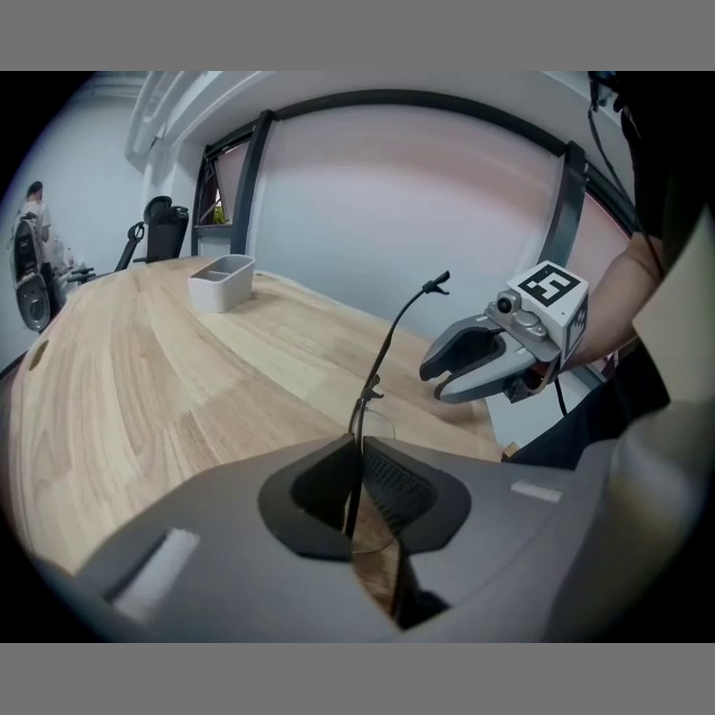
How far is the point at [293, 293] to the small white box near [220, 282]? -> 22.1 cm
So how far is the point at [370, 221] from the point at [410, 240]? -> 21.8 cm
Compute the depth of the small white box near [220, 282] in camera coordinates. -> 23.4 cm
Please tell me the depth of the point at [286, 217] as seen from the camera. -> 83.1 cm
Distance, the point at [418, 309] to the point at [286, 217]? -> 96.3 cm
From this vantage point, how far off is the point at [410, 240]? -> 65.9 cm
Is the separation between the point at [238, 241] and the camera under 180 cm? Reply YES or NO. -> YES
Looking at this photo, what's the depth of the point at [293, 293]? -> 44.3 cm
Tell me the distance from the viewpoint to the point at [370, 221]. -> 68.7 cm
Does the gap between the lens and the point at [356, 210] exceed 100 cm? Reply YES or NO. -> NO
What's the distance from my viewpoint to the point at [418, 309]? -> 78.2 cm
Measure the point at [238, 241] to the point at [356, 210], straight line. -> 90.4 cm
